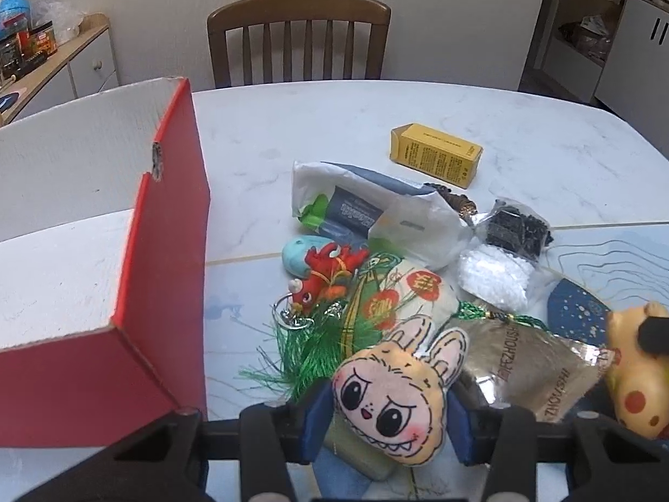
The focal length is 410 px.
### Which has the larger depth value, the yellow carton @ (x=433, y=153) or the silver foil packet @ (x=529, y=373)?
The yellow carton.

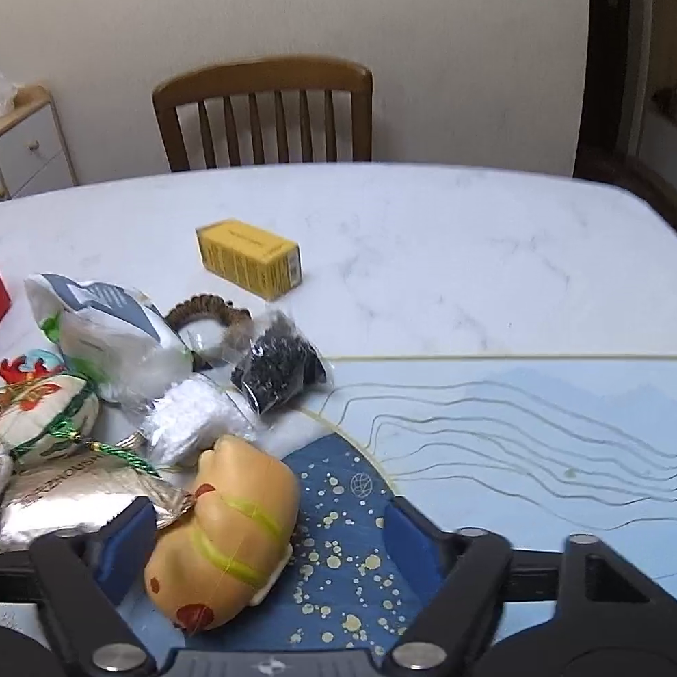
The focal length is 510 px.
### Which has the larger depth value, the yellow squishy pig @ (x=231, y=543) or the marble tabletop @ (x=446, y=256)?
The marble tabletop.

